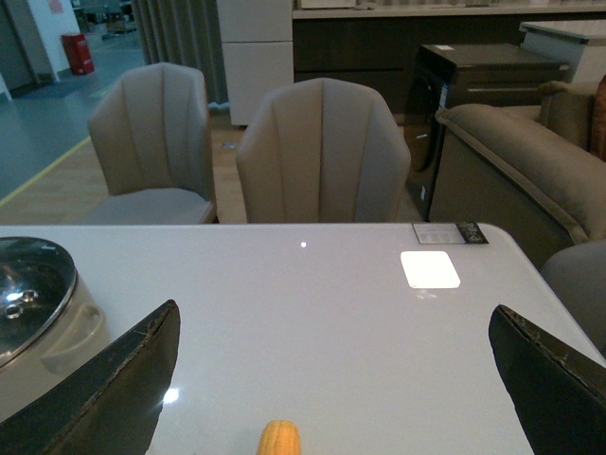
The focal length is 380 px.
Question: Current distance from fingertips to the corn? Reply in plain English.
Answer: Something like 318 mm.

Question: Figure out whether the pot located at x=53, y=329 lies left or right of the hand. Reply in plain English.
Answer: Left for the pot.

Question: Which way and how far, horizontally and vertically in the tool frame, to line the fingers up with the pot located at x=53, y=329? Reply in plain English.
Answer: Go 258 mm left and 201 mm down.

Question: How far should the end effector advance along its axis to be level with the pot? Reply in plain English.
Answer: 198 mm along the approach axis.

